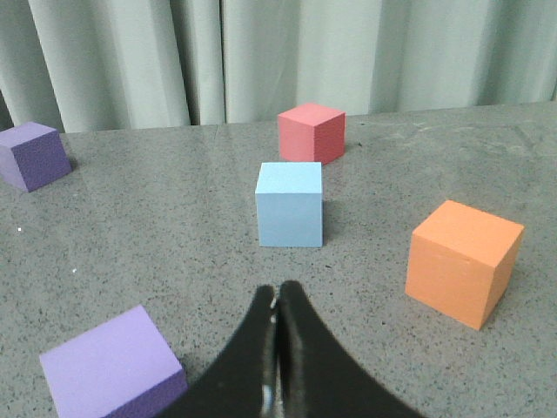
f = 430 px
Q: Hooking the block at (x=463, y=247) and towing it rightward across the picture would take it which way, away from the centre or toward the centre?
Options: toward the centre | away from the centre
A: away from the centre
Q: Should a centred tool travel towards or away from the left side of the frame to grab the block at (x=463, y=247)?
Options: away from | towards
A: away from
